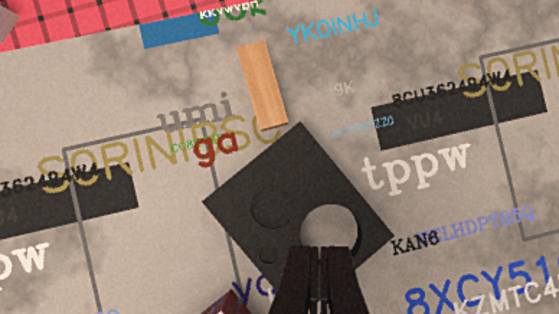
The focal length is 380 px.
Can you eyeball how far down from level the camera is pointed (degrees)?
88 deg

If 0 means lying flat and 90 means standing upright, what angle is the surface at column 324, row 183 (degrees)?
0 deg

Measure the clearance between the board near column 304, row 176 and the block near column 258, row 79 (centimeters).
0.5 centimeters

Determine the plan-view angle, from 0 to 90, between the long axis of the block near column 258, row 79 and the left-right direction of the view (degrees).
74 deg

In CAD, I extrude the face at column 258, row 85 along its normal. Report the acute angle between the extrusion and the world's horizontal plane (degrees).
90 deg

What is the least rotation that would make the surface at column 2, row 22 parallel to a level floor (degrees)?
90 deg

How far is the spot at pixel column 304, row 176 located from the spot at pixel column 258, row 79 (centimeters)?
7.2 centimeters

